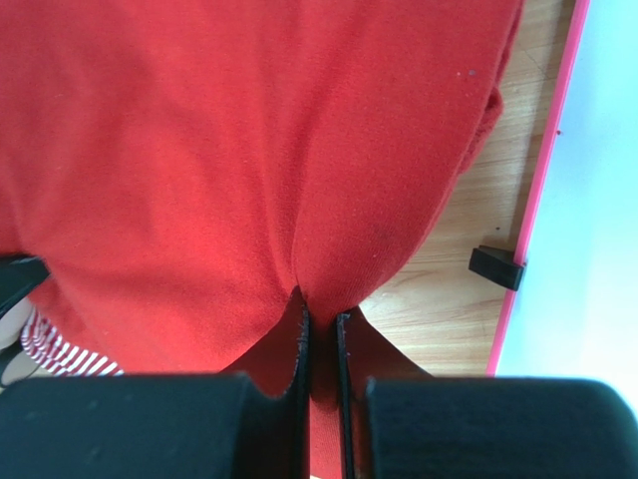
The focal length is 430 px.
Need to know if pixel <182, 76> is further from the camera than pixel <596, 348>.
No.
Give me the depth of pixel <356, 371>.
7.4 centimetres.
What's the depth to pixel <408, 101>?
11.2 centimetres.
